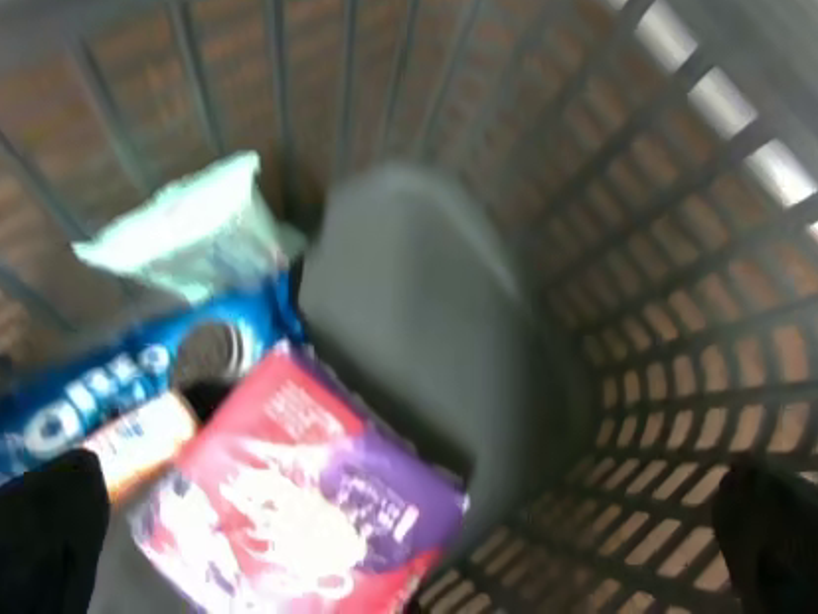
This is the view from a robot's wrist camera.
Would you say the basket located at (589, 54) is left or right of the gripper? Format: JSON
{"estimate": "right"}
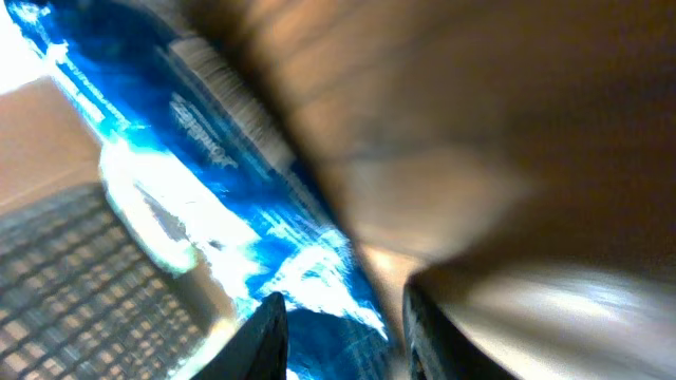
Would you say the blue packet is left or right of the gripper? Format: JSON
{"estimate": "left"}
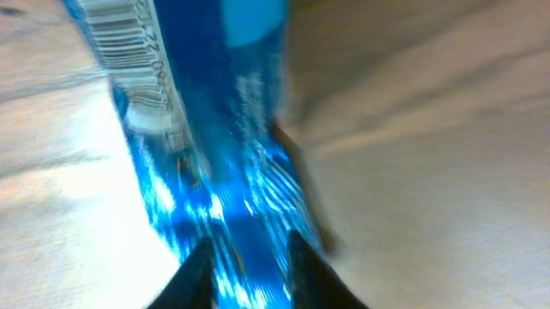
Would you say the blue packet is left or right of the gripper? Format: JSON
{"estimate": "left"}
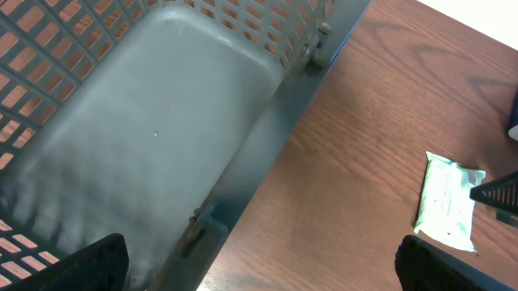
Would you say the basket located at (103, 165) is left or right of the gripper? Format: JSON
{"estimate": "left"}
